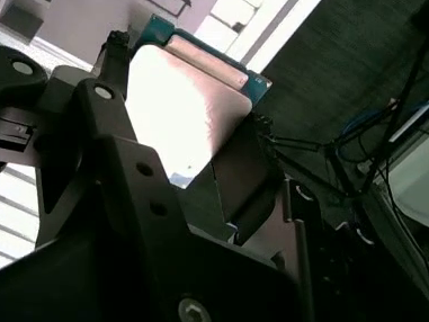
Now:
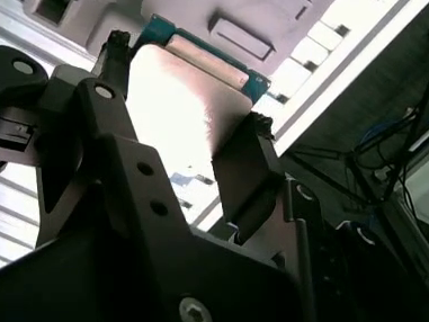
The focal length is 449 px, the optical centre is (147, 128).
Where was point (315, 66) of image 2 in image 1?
[242, 27]
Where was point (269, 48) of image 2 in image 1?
[184, 3]
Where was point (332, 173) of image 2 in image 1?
[313, 166]
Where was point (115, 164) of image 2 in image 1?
on the gripper
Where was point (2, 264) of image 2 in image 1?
out of view
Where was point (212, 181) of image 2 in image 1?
hidden
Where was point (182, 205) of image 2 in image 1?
hidden
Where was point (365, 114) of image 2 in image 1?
[347, 105]
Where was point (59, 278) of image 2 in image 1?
on the gripper
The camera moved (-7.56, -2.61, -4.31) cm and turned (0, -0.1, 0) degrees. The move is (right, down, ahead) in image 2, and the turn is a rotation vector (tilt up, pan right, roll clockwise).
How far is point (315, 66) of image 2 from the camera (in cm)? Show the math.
Match in image 1: (242, 27)
Lens distortion: small
With the camera's turn undone = (242, 27) rotated by (0, 0.1, 0) degrees = (243, 27)
Shift in x = 243 - 315 = -72 px
Pixels from centre = 243 - 147 = 96 px
Depth = (focal length × move right - pixels from centre × move ahead) / shift = (449 × (-7.56) - 96 × (-4.31)) / (-72) = (-3394.44 - (-413.76)) / (-72) = -2980.68 / (-72) = 41.4 cm
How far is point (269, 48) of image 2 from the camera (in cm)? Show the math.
Match in image 1: (184, 3)
Lens distortion: small
With the camera's turn undone = (184, 3) rotated by (0, 0.1, 0) degrees = (185, 3)
Shift in x = 185 - 269 = -84 px
Pixels from centre = 185 - 147 = 38 px
Depth = (focal length × move right - pixels from centre × move ahead) / shift = (449 × (-7.56) - 38 × (-4.31)) / (-84) = (-3394.44 - (-163.78)) / (-84) = -3230.66 / (-84) = 38.5 cm
